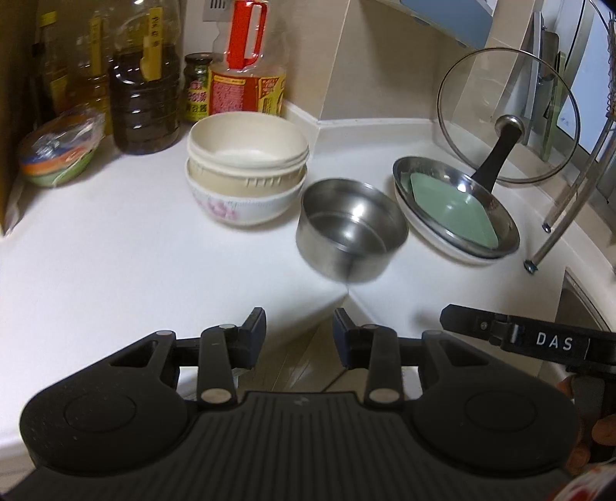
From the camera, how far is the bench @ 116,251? 9.8in
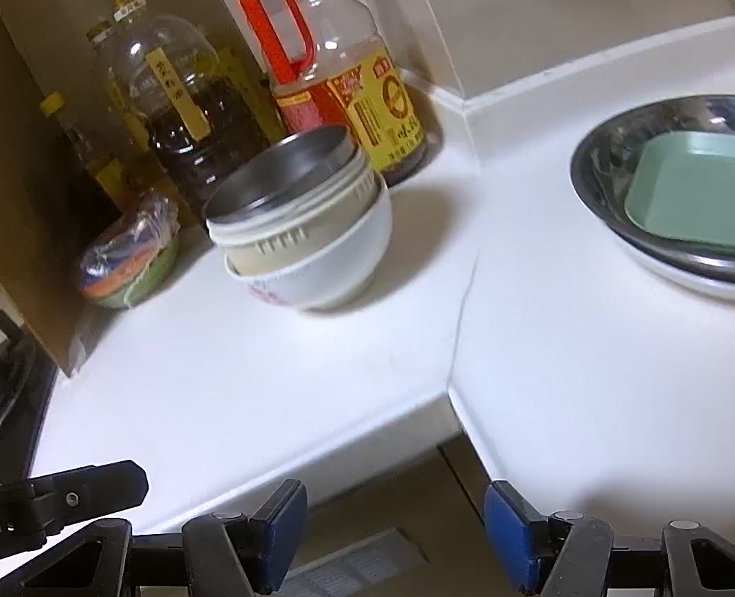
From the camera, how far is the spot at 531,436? 9.4in
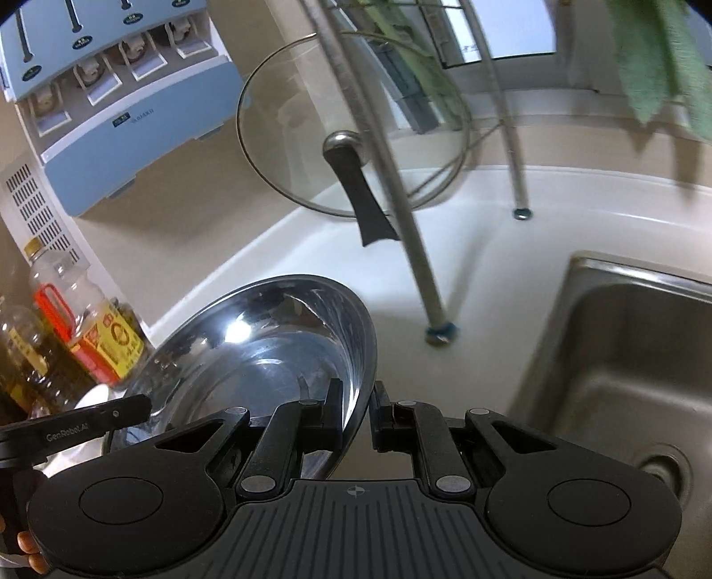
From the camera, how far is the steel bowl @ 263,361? 8.0in
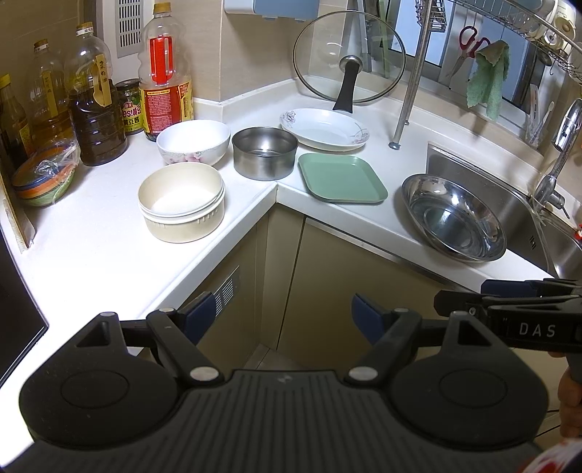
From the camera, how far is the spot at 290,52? 27.0in
